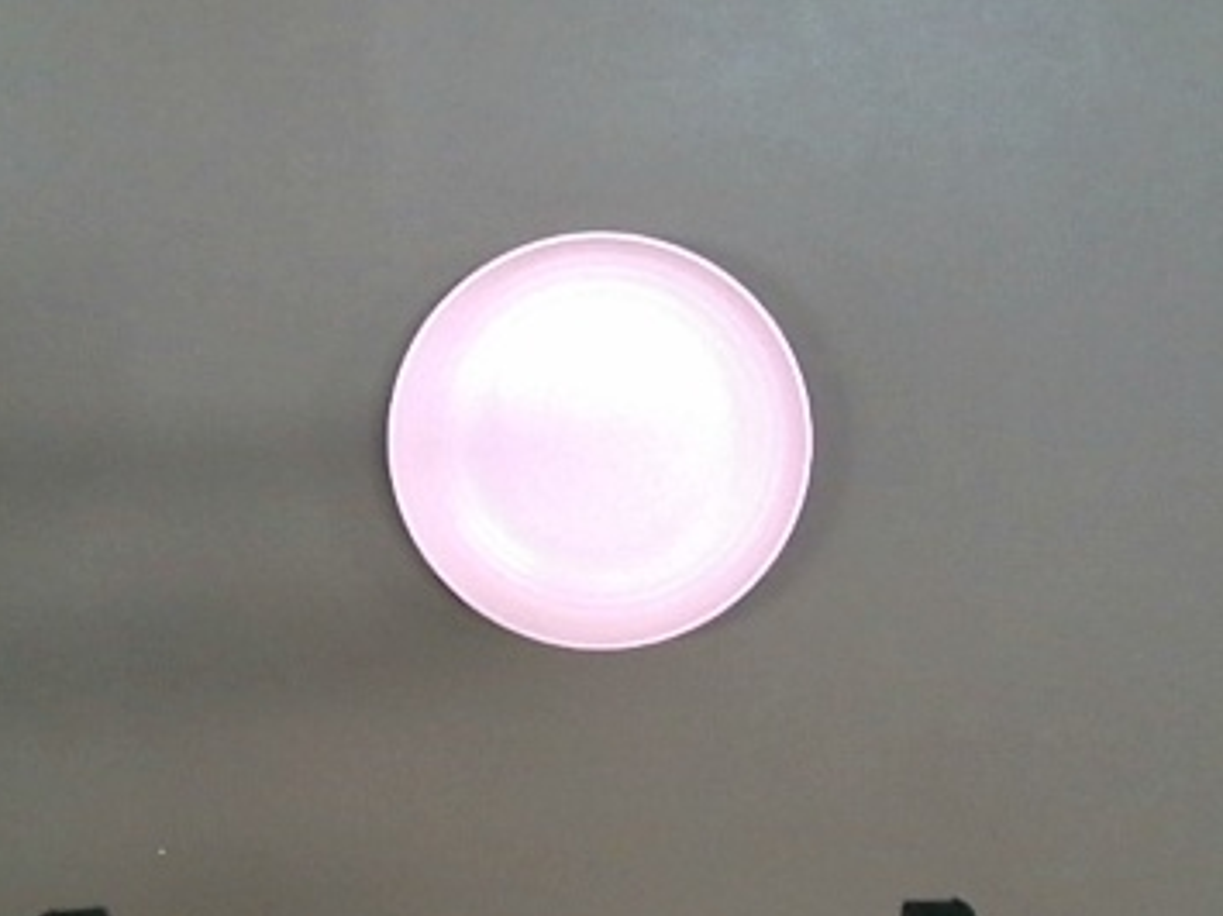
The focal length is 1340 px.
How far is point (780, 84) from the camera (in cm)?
60.9
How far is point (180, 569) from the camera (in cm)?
65.3
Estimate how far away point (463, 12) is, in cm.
60.6
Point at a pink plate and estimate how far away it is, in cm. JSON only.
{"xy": [597, 439], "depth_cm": 63.2}
